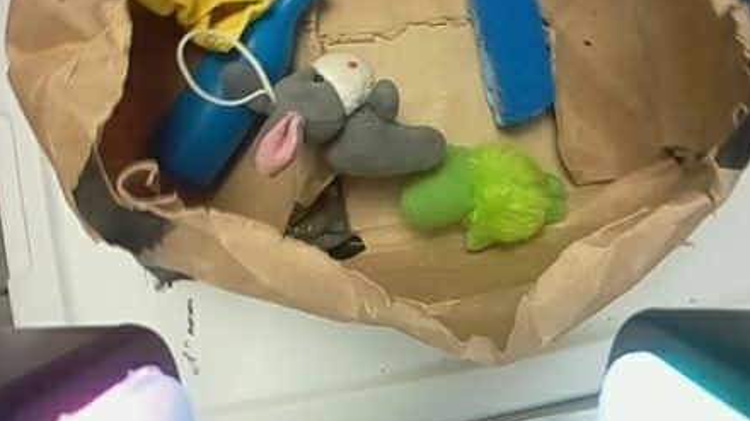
if the fingers only open to 0.07 metres, is the lime-green plush at (x=491, y=190) too wide for them? True or false?
Answer: False.
Going by the photo, to move the blue sponge at (x=505, y=16) to where the grey plush mouse at (x=331, y=104) is, would you go right or left?
Answer: Left.
If the grey plush mouse at (x=331, y=104) were picked up and set down at the lime-green plush at (x=491, y=190), which way would it have moved across the image: left or right?
Answer: Right.
To reach the lime-green plush at (x=491, y=190), which vertical direction in the picture must the grey plush mouse at (x=331, y=104) travel?
Answer: Down.
In this photo, would you say the lime-green plush at (x=491, y=190) is down or up from the blue sponge at (x=505, y=16)?
Answer: Down.
